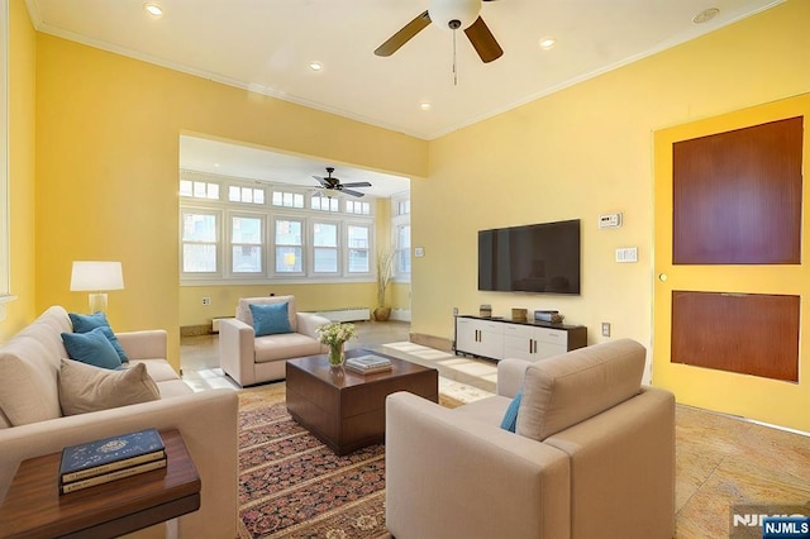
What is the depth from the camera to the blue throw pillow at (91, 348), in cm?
222.3
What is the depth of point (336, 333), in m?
2.900
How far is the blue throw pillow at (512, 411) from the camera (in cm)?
143.1
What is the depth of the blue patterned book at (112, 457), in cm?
116.9
